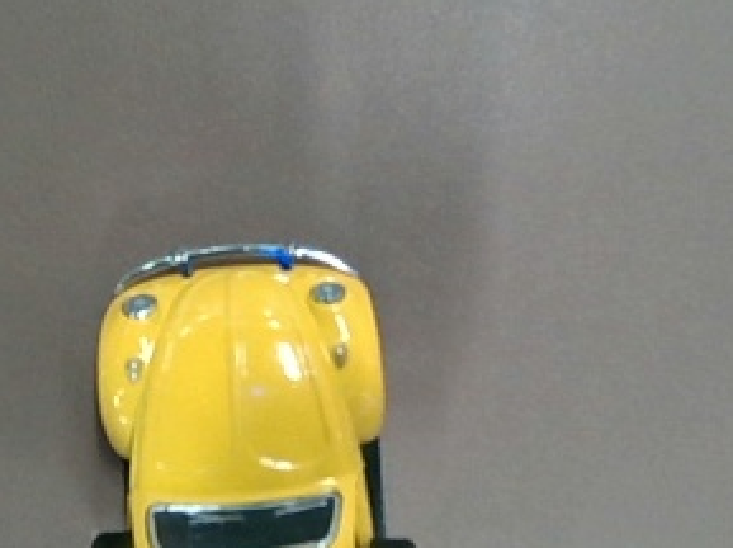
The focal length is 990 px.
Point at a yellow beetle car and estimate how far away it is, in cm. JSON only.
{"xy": [237, 348], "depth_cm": 14.8}
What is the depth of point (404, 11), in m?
0.176
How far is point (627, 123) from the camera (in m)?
0.179
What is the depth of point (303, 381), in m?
0.148
